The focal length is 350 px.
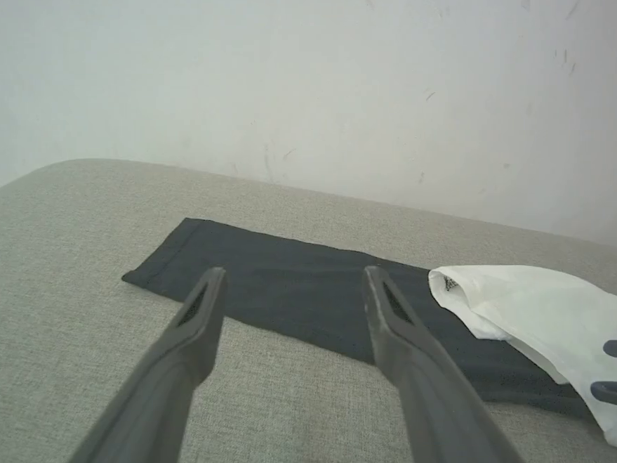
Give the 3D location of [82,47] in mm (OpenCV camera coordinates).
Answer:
(-357, -291, 529)

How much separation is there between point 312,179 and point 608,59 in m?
0.465

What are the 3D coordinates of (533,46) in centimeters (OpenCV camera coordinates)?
(31.1, -25.5, 46.2)

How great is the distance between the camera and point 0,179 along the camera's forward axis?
696 mm

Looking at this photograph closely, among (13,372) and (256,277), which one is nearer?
(13,372)

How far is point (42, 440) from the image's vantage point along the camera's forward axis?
0.173 meters

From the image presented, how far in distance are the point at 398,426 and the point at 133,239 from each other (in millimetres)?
260

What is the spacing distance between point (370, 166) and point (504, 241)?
0.257 m

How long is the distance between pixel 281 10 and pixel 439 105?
10.55 inches

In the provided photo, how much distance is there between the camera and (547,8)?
43.4 centimetres

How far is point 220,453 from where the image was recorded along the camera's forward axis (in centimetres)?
17.8

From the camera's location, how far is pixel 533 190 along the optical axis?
58.1 cm

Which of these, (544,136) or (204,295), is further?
(544,136)

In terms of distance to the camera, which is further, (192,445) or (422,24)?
(422,24)

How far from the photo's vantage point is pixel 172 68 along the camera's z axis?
53.6 centimetres

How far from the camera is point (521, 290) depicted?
11.42 inches

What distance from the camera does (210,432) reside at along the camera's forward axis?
185 mm
